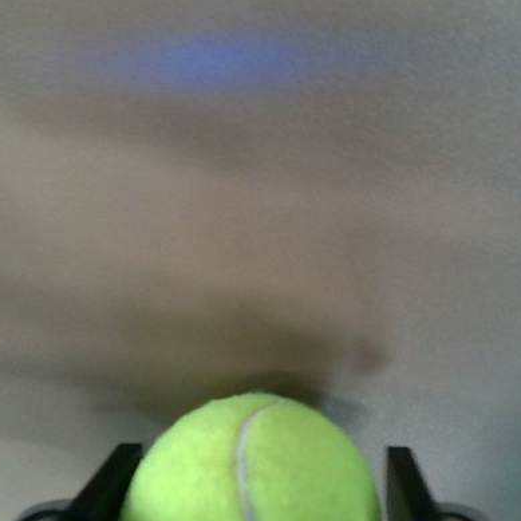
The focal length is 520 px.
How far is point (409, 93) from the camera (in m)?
0.102
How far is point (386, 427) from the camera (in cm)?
16.4
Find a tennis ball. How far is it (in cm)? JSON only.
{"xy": [251, 502], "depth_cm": 11.2}
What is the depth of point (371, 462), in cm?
17.6
